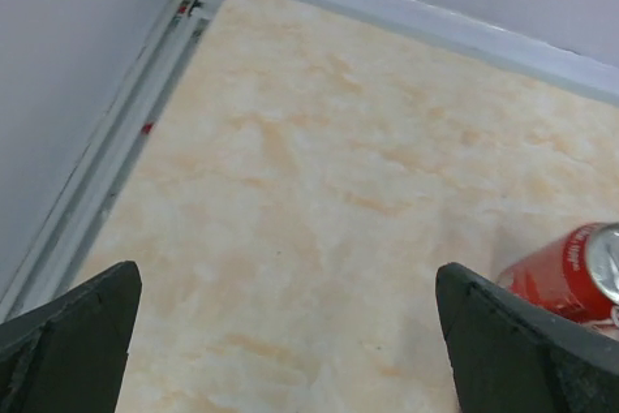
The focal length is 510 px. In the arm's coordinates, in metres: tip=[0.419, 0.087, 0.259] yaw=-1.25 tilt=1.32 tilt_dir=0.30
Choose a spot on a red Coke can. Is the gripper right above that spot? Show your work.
Red Coke can: at (605, 275)
Where the gripper would land: (263, 380)
Gap right in the picture: about 0.193 m
Gap up in the picture: about 0.046 m
Picture right, in the arm's axes = (cos(yaw), sin(yaw)) = (cos(-1.25), sin(-1.25)) = (0.315, -0.949)
Picture up, in the arm's axes = (-sin(yaw), cos(yaw)) = (0.949, 0.315)
Move = gap right * picture right + gap up * picture up = 0.193 * (0.315, -0.949) + 0.046 * (0.949, 0.315) = (0.104, -0.169) m
Target = tip + move = (0.419, 0.087) + (0.104, -0.169) = (0.523, -0.082) m
Distance to move = sqrt(0.104^2 + (-0.169)^2) = 0.198 m
Lined up (within 0.02 m)? 0.198 >= 0.02, so no
